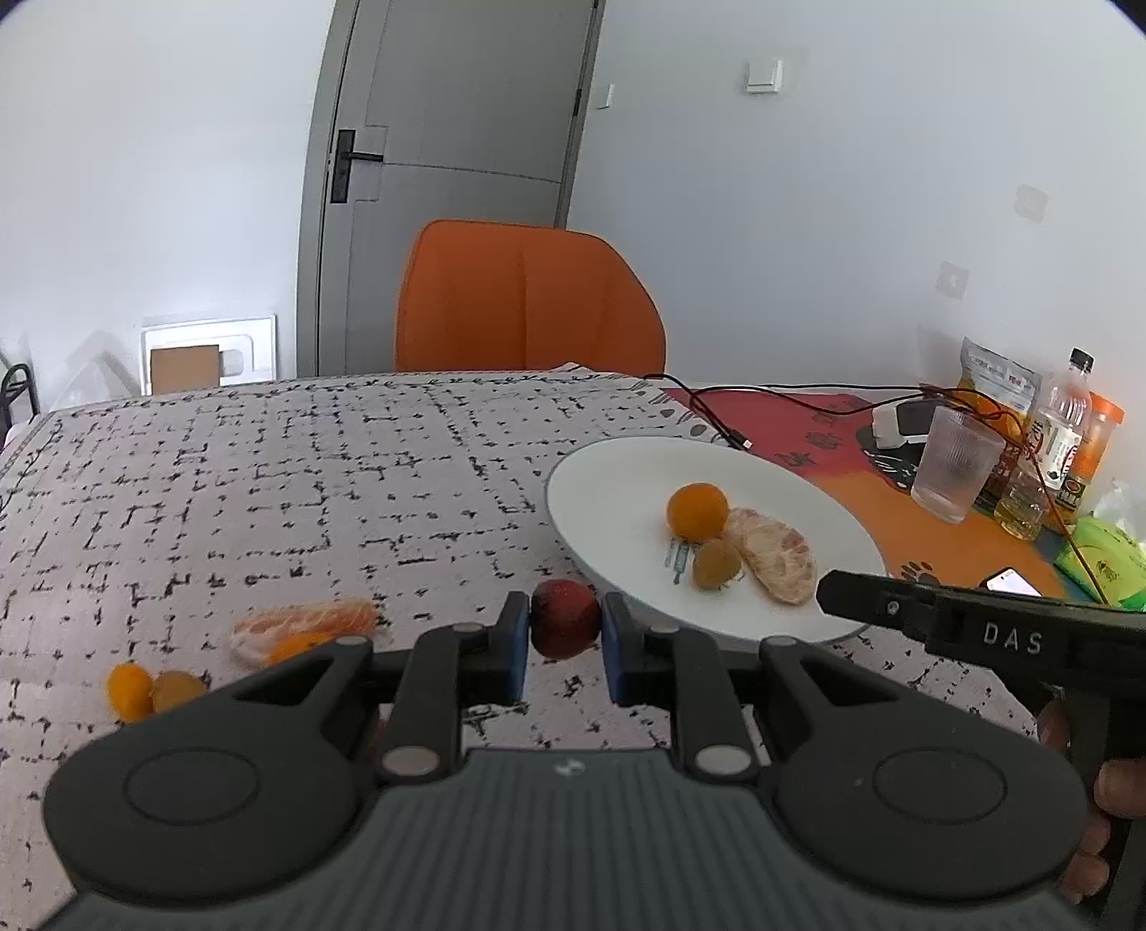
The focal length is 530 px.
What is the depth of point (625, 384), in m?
0.582
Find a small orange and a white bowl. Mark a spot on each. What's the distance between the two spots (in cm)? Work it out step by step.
Small orange: at (698, 508), depth ≈ 30.6 cm
White bowl: at (607, 495), depth ≈ 32.6 cm
Difference in the image plane ≈ 5.3 cm
Depth difference = 32.6 − 30.6 = 2.0 cm
Straight-line distance = √(difference in the image plane² + depth difference²) = √(5.3² + 2.0²) = 5.7 cm
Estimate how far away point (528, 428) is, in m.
0.438
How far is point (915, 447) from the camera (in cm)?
57.0
